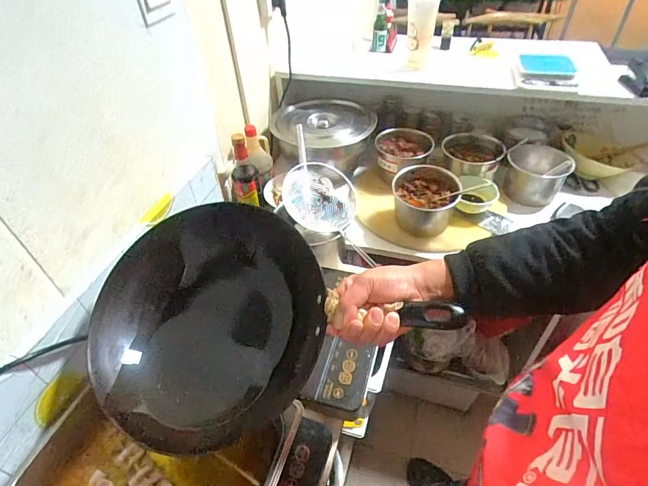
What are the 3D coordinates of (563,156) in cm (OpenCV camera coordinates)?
(60.9, -22.0, 99.5)

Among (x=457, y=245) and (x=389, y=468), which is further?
(x=389, y=468)

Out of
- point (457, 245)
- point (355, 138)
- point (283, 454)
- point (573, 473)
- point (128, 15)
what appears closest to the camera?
point (573, 473)

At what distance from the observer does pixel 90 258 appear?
617 mm

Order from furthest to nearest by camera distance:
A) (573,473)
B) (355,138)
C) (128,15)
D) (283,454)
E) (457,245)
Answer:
(355,138) > (457,245) > (128,15) > (283,454) > (573,473)

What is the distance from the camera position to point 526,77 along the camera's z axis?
0.943 meters

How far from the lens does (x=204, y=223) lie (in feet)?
1.764

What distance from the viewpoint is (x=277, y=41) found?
3.414 feet

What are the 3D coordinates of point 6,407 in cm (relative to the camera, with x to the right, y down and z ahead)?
(-38.6, 20.0, 47.6)

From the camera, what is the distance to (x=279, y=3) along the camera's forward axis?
38.31 inches

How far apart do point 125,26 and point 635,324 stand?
748 mm

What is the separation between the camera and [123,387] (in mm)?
496

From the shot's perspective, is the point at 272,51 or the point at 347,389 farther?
the point at 272,51

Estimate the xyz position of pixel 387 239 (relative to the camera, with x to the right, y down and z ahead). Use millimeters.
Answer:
(154, -7, 953)

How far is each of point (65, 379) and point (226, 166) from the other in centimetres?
57.4

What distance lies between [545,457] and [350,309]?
0.215 metres

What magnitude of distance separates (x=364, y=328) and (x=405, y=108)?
3.018ft

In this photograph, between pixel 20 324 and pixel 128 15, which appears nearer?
pixel 20 324

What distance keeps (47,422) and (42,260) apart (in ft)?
0.725

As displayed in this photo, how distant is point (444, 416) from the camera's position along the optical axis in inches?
51.47

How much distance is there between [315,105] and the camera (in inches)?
45.65

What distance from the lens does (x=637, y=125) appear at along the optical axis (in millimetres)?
1051

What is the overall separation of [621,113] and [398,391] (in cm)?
106.2
